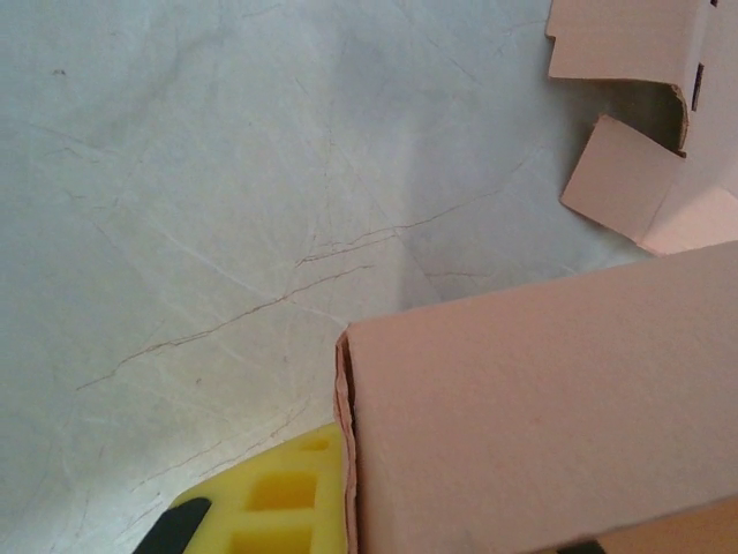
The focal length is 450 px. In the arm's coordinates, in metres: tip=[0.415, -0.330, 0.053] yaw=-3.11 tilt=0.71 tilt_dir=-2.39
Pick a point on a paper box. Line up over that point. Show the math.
Paper box: pixel (534, 418)
Going straight down, the gripper lands at: (305, 413)
Offset right in the image ≈ 0.000 m
Offset up in the image ≈ 0.017 m
Image right, in the arm's axes = (cos(yaw), sin(yaw)) = (cos(-3.11), sin(-3.11)) = (-1.000, -0.032)
Image up, in the arm's axes = (-sin(yaw), cos(yaw)) = (0.032, -1.000)
Move = offset right × image right + offset up × image up = 0.000 × (-1.000, -0.032) + 0.017 × (0.032, -1.000) = (0.001, -0.017) m
Target = tip + move = (0.415, -0.330) + (0.001, -0.017) = (0.416, -0.347) m
Length of the move = √(0.001² + (-0.017)²) = 0.017 m
Lined up before the move (within 0.02 m)? 0.017 < 0.02, so yes
